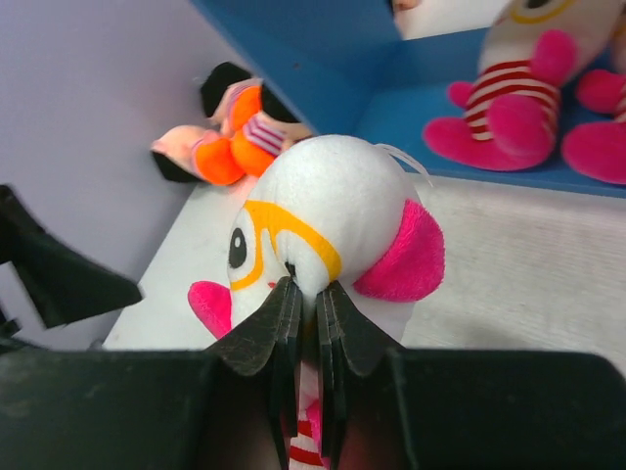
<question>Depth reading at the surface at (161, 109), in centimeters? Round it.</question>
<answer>67 centimetres</answer>
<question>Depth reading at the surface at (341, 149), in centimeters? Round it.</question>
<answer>15 centimetres</answer>
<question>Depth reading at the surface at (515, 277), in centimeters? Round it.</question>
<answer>32 centimetres</answer>
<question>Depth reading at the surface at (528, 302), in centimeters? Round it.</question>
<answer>30 centimetres</answer>
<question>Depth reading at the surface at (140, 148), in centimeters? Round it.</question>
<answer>66 centimetres</answer>
